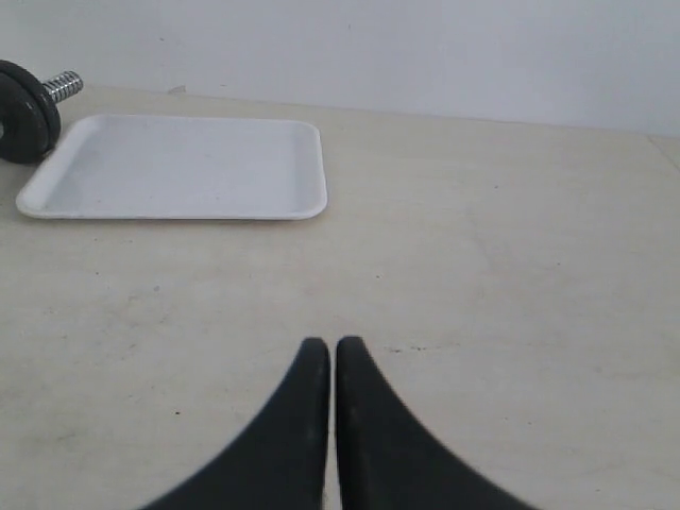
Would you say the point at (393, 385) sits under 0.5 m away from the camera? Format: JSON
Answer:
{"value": true}
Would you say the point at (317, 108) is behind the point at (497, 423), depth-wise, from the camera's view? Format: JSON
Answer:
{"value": true}
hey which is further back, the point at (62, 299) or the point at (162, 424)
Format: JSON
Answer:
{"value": "point at (62, 299)"}
